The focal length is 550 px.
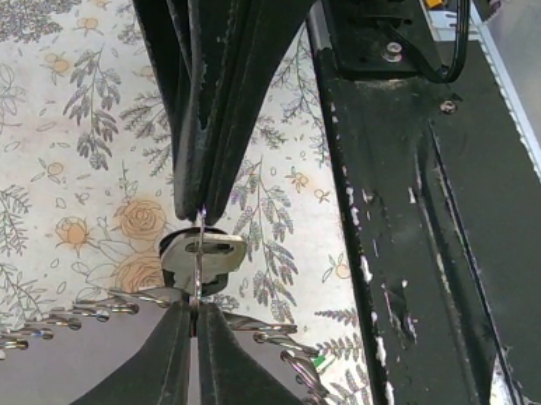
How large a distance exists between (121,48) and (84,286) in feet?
0.606

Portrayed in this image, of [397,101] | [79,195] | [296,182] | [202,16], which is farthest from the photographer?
[397,101]

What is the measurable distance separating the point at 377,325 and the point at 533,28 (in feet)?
0.913

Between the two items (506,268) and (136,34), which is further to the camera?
(136,34)

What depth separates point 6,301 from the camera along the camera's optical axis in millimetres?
263

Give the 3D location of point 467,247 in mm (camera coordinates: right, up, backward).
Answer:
(108, -26, -316)

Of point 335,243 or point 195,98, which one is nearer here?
point 195,98

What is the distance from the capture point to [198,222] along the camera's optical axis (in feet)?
0.518

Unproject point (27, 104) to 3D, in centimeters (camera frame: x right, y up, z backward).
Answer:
(-15.7, 6.4, -34.1)

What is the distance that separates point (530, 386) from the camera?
27.0 cm

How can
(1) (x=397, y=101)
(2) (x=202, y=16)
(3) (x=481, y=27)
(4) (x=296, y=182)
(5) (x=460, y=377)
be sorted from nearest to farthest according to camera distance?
(2) (x=202, y=16) → (5) (x=460, y=377) → (4) (x=296, y=182) → (1) (x=397, y=101) → (3) (x=481, y=27)

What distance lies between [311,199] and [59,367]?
19.5cm

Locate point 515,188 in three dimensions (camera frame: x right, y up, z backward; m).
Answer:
(0.143, 0.007, -0.341)

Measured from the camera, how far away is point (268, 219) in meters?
0.312

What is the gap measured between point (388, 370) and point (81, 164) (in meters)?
0.206

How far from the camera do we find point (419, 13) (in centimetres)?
42.1

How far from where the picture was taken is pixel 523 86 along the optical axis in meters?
0.397

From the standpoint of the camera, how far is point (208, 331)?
0.117 m

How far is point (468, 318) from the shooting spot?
11.42 inches

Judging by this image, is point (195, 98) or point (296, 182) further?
point (296, 182)

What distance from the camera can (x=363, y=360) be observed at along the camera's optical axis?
27.1cm

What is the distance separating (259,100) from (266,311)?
167 mm

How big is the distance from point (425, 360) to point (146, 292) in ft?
0.567
